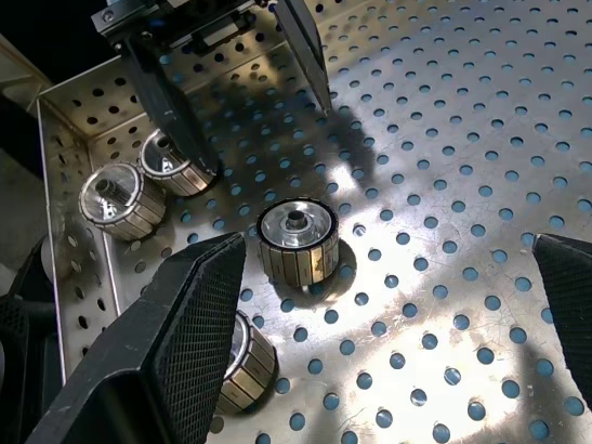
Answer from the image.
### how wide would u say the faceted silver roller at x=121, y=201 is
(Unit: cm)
4.0

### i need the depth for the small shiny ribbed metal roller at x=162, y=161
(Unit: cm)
21.2

